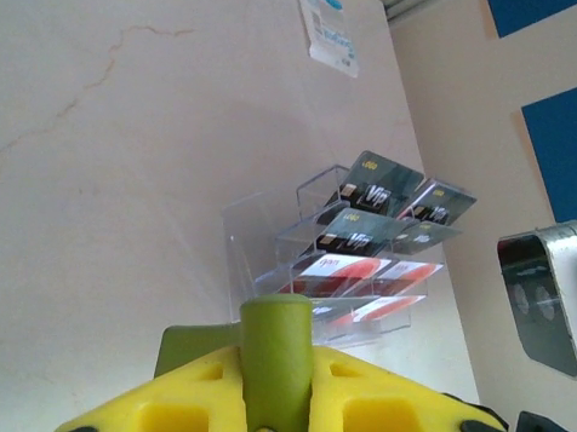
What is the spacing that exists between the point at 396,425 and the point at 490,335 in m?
0.69

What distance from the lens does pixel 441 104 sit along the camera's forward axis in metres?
0.74

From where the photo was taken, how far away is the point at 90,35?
0.932 ft

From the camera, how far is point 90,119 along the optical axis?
10.63 inches

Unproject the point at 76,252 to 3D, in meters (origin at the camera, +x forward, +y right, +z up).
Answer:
(0.245, -0.110, -0.019)

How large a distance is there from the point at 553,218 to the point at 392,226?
416mm

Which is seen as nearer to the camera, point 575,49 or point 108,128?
point 108,128

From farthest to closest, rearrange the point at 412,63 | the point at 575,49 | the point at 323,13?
the point at 412,63
the point at 575,49
the point at 323,13

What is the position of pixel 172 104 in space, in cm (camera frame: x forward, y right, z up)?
(32.4, -8.0, 7.7)

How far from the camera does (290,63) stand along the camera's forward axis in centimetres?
46.0

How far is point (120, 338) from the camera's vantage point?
252 mm

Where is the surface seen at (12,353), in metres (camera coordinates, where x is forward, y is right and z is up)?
(0.209, -0.123, -0.062)

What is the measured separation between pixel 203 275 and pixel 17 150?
0.13m

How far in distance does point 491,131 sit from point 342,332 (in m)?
0.44

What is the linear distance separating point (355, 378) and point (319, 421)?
0.048 ft

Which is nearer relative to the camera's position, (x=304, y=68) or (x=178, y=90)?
(x=178, y=90)

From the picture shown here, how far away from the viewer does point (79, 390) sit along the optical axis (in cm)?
22.9

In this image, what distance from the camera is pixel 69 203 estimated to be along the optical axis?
247mm

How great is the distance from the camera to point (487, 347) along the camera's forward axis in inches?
26.95

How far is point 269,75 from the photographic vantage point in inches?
16.84

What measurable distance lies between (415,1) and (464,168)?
0.930ft

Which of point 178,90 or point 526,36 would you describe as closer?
point 178,90

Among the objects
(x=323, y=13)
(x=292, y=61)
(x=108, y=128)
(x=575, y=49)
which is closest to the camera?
(x=108, y=128)
